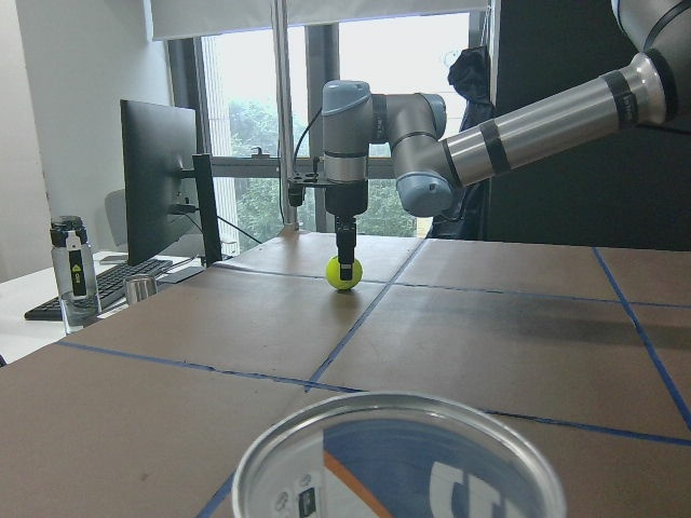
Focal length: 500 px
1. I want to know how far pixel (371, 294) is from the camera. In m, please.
Approximately 0.910 meters.
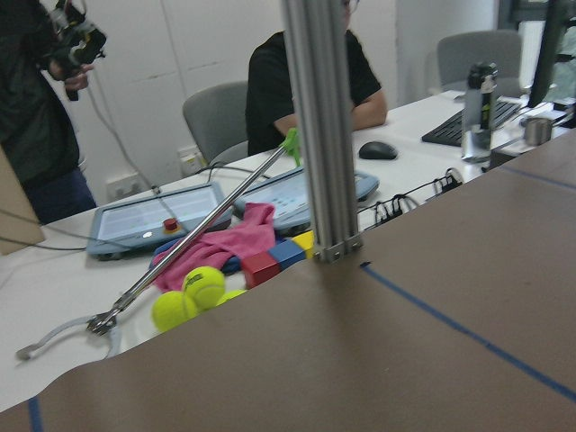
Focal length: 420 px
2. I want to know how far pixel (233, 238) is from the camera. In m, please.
Approximately 0.777 meters.
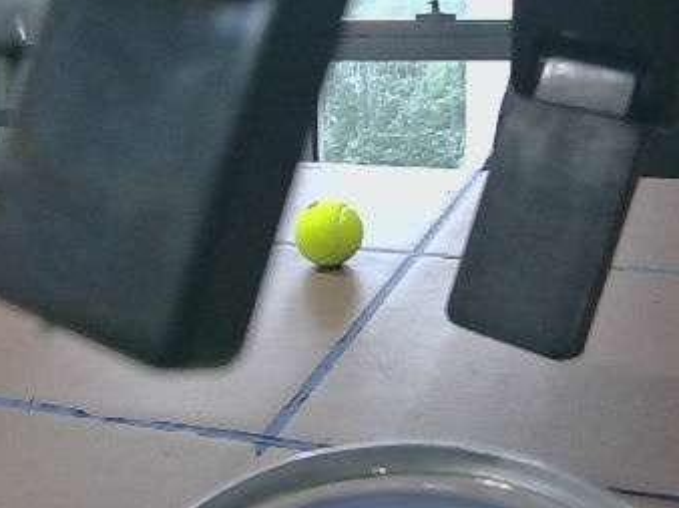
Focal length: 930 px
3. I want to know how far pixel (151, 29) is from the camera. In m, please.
Approximately 0.084 meters.
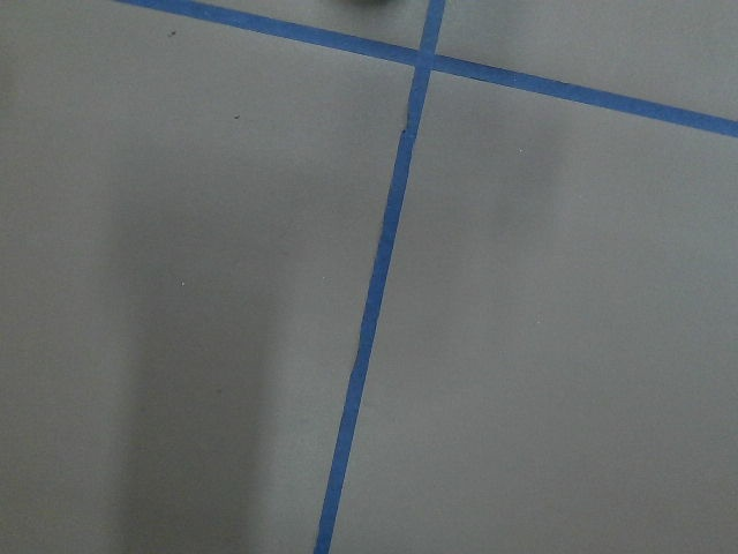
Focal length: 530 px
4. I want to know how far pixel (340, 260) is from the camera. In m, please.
Approximately 0.343 meters.
